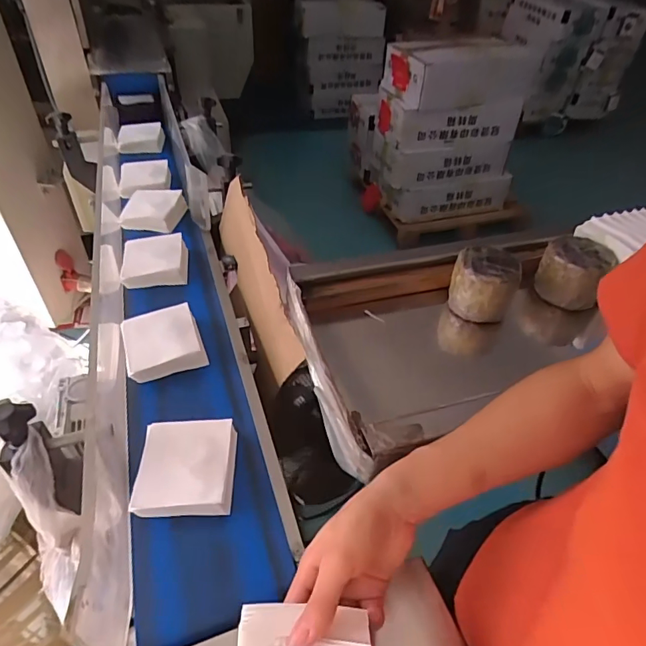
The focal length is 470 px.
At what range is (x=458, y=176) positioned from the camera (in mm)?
2608

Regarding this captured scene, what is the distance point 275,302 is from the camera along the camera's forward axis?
64.2 centimetres

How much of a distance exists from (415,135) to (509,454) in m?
2.234

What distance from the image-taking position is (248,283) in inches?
28.82

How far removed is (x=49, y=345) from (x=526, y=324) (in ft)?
2.700

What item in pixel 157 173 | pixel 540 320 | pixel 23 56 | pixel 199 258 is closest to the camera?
pixel 540 320

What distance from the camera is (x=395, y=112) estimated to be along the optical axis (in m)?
2.630

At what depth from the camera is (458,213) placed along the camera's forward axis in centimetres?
271.5

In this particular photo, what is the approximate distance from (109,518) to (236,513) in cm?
12.4

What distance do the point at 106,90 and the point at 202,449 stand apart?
3.293ft

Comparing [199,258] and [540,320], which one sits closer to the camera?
[540,320]

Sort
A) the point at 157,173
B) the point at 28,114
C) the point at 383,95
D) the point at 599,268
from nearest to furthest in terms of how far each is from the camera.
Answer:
the point at 599,268 → the point at 157,173 → the point at 28,114 → the point at 383,95

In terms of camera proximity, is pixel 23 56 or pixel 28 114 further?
pixel 28 114

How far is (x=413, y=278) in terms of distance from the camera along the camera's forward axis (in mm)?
696

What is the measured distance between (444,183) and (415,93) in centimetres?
50.3

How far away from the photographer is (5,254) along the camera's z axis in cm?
155.7

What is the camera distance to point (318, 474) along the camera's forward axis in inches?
49.49

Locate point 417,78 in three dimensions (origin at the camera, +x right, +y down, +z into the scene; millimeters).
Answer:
(459, -1185, 2279)

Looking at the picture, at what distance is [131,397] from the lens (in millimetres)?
591

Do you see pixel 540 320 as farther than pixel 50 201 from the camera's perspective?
No

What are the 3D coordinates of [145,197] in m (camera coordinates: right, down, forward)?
(-0.332, -0.235, 0.877)

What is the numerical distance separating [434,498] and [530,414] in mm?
112

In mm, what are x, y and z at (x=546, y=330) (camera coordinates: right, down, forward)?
(349, 12, 734)
